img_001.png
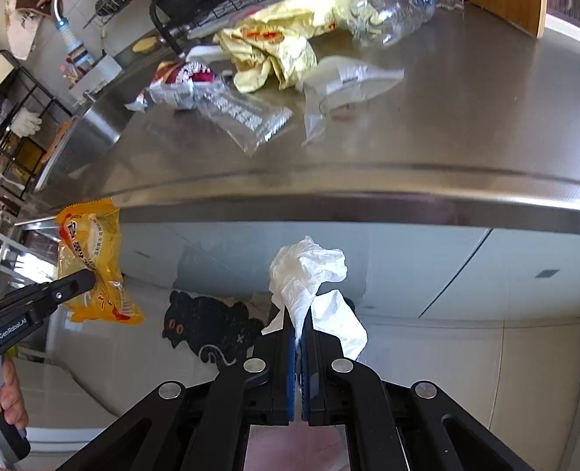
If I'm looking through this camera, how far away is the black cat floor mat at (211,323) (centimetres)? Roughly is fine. Roughly 105 cm from the viewpoint.
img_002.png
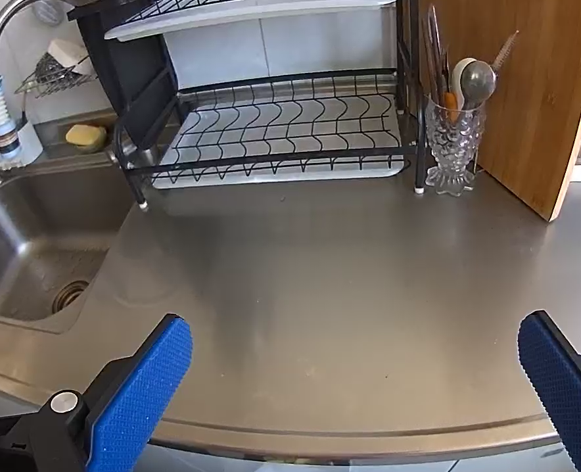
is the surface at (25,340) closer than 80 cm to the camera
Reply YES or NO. YES
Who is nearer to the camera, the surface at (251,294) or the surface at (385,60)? That's the surface at (251,294).
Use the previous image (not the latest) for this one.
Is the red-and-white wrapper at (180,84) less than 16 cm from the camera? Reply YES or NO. NO
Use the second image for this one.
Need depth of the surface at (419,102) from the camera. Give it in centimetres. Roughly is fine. Estimated at 44 cm.
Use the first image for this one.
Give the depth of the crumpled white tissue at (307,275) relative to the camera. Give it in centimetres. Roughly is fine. Roughly 12 cm.
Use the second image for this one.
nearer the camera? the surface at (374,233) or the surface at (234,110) The closer one is the surface at (374,233).
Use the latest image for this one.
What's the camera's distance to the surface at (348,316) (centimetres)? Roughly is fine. Estimated at 40 cm.
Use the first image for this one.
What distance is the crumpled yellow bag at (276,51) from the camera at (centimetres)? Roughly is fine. It's roughly 19 cm from the lens.
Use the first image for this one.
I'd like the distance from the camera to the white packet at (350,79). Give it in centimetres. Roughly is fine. The depth is 15 cm.
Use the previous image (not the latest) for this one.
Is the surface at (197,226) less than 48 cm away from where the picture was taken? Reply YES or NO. YES
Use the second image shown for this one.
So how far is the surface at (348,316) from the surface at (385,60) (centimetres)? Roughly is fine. It comes to 46 cm.
